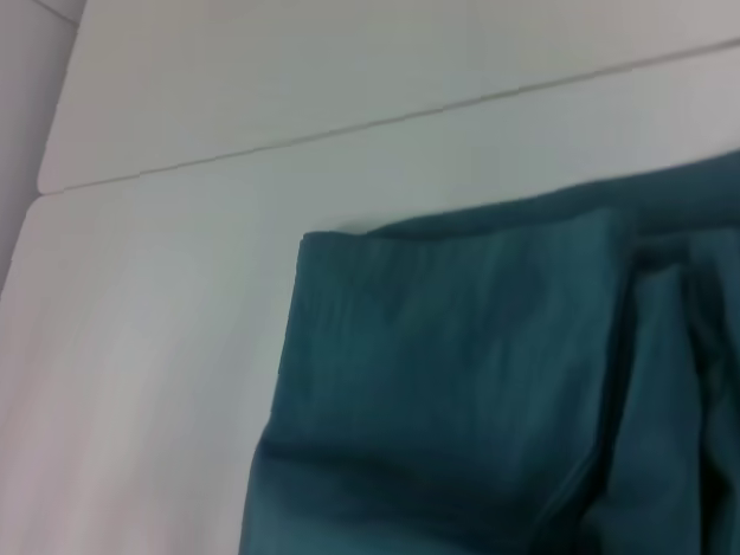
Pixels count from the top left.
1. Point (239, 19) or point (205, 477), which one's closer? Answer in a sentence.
Comparing point (205, 477) with point (239, 19), the nearer to the camera is point (205, 477).
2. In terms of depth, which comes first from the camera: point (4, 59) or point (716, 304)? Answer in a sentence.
Between point (4, 59) and point (716, 304), the one that comes first in depth is point (716, 304).
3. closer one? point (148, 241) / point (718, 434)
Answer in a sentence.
In this photo, of point (148, 241) and point (718, 434), the one closer to the camera is point (718, 434).
